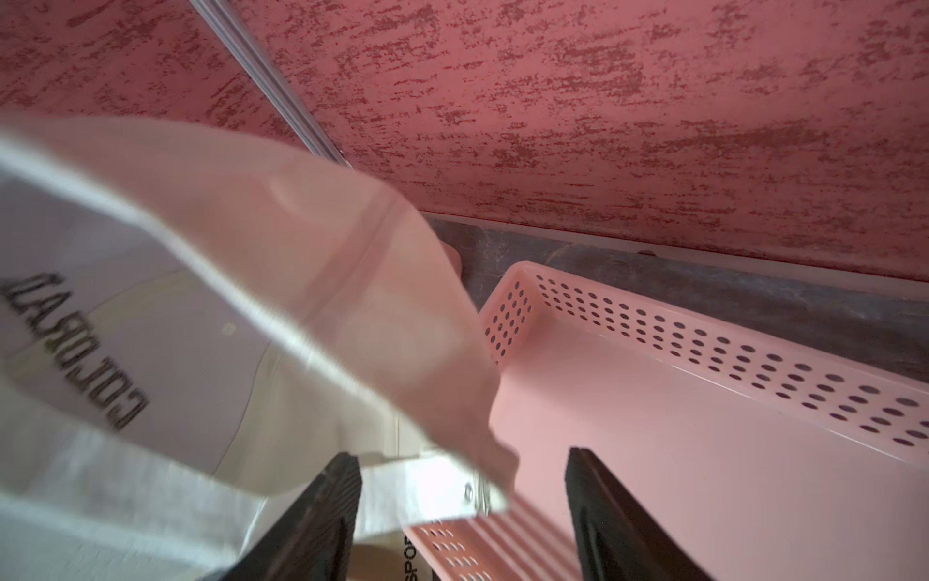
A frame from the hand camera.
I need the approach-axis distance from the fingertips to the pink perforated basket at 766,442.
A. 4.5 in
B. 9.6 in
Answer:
A. 4.5 in
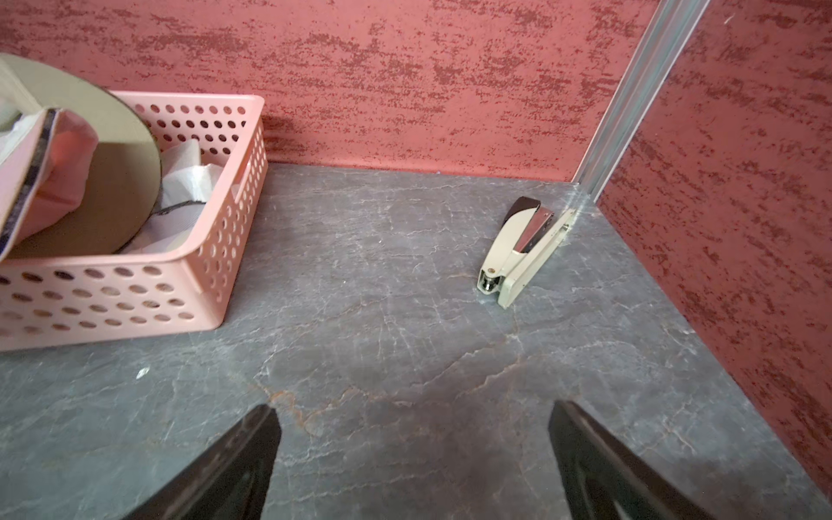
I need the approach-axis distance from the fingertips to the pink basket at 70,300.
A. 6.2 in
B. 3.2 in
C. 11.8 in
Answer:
B. 3.2 in
